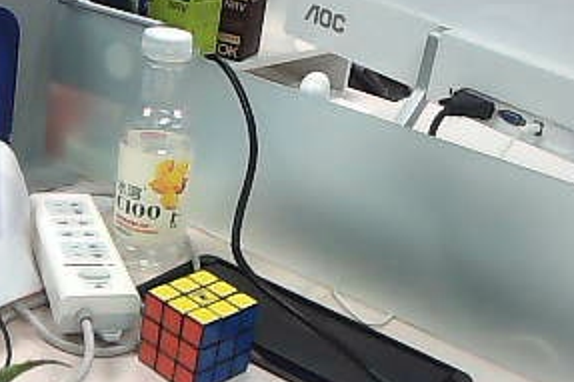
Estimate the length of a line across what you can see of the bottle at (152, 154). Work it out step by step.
Actual size ≈ 20.5 cm
Opposite edges: (150, 273), (155, 27)
Size in the image = √((155 − 150)² + (273 − 27)²) = 246 px
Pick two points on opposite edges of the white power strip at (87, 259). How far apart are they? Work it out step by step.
Actual size ≈ 6.0 cm
Opposite edges: (40, 273), (115, 251)
Size in the image = √((115 − 40)² + (273 − 251)²) = 78 px
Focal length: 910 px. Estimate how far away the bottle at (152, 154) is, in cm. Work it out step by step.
Depth = focal length × actual size ÷ size in the image = 910 × 20.5 ÷ 246 = 75.8 cm
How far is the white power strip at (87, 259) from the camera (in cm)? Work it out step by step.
Depth = focal length × actual size ÷ size in the image = 910 × 6.0 ÷ 78 = 70.0 cm
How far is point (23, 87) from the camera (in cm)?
89.4
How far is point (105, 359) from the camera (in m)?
0.645
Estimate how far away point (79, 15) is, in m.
0.880
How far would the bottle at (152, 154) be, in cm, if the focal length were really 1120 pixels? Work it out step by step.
Depth = focal length × actual size ÷ size in the image = 1120 × 20.5 ÷ 246 = 93.3 cm
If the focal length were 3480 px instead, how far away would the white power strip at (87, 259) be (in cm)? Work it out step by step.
Depth = focal length × actual size ÷ size in the image = 3480 × 6.0 ÷ 78 = 267.7 cm
